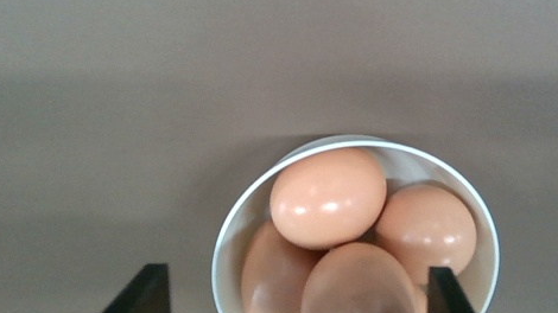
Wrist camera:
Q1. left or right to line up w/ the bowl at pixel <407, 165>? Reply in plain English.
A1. Horizontally, the bowl at pixel <407, 165> is offset from the gripper to the right.

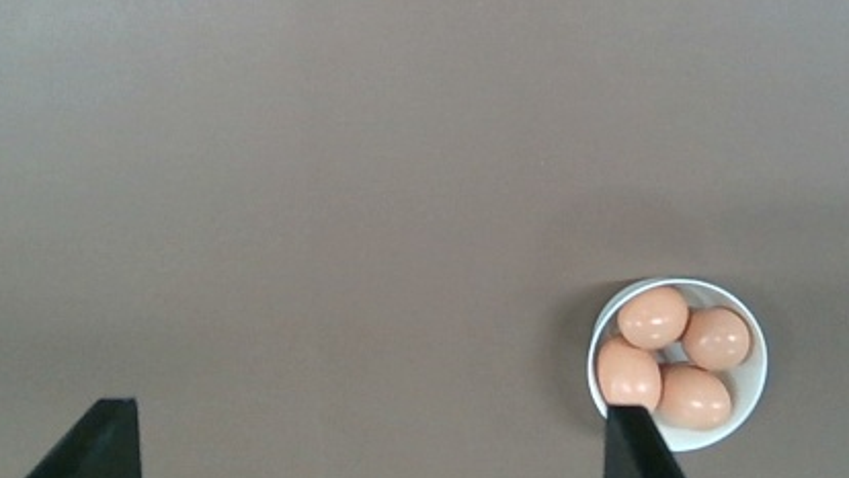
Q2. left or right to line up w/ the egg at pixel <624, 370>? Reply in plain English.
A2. Horizontally, the egg at pixel <624, 370> is offset from the gripper to the right.

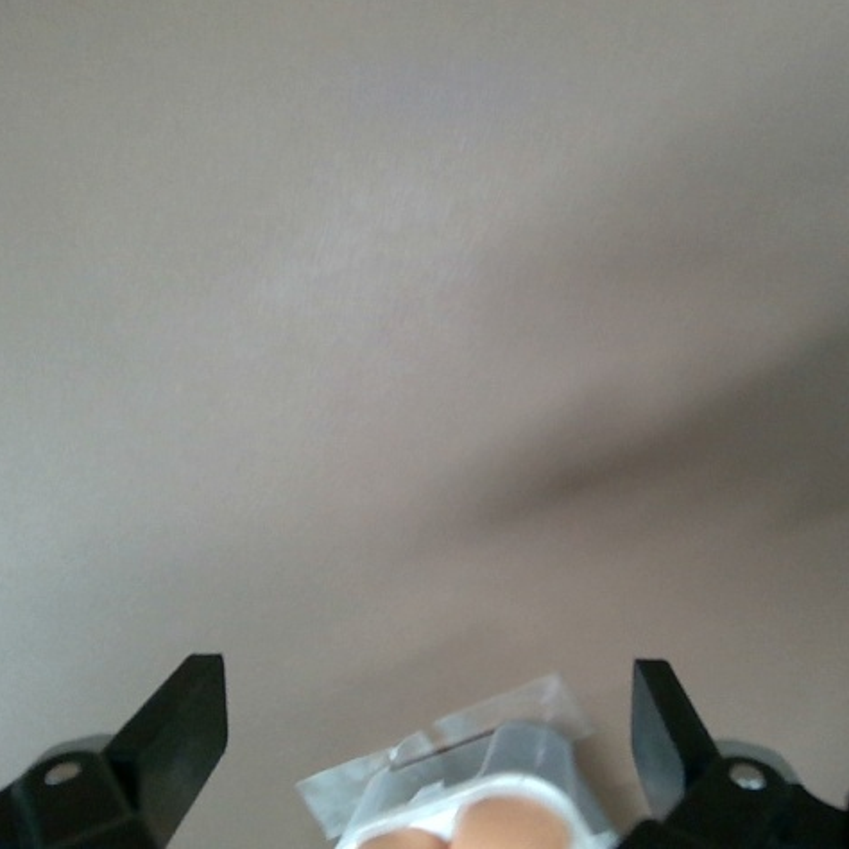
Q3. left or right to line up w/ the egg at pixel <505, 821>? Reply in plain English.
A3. Horizontally, the egg at pixel <505, 821> is offset from the gripper to the right.

